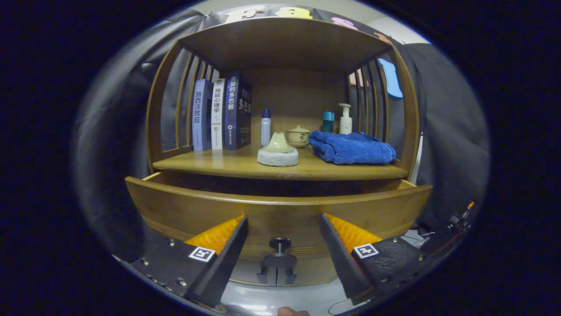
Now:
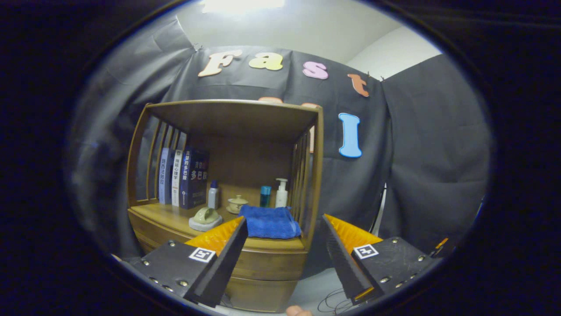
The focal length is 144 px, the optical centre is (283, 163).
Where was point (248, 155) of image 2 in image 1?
[299, 85]
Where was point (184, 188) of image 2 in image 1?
[231, 120]
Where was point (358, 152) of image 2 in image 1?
[400, 95]
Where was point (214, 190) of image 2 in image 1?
[267, 121]
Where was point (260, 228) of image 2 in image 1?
[362, 149]
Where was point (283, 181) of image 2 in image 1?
[346, 106]
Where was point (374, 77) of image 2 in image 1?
[396, 40]
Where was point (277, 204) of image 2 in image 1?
[343, 132]
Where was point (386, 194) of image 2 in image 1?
[422, 141]
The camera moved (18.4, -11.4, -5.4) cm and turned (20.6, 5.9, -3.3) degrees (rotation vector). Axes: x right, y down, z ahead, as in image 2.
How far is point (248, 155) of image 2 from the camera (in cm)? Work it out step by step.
Match in image 1: (299, 85)
Lens distortion: too large to triangulate
Depth by eye ≈ 64.3 cm
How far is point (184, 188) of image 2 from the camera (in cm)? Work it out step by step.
Match in image 1: (231, 120)
Lens distortion: too large to triangulate
Depth by eye ≈ 43.3 cm
